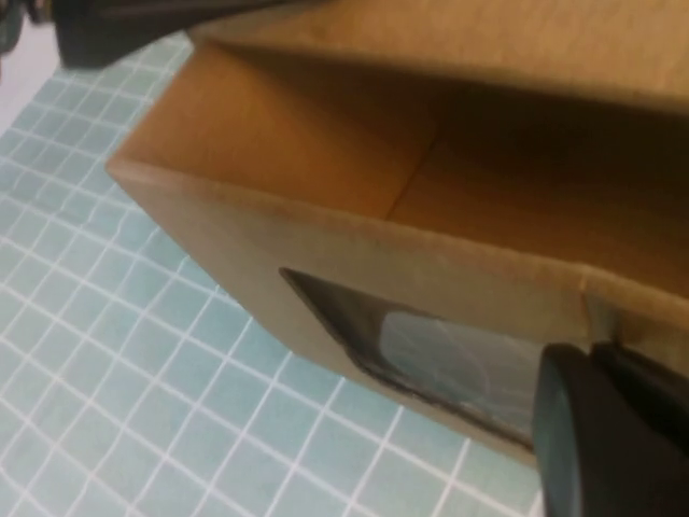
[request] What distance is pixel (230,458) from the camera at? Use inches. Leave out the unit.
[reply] 16.7
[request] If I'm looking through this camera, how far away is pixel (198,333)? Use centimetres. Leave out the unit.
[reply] 48.9
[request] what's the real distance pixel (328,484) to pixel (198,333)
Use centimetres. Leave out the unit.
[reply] 16.1
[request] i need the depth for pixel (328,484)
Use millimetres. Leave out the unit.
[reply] 390
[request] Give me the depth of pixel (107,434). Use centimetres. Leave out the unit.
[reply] 47.4
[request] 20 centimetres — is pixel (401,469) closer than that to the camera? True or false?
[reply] False.
